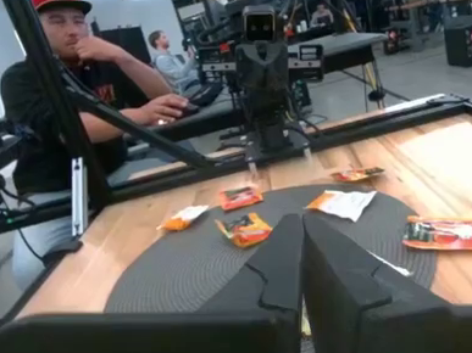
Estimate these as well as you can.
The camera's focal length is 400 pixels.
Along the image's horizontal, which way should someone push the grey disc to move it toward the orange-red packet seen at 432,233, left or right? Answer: right
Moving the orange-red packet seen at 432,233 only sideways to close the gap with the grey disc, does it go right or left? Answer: left
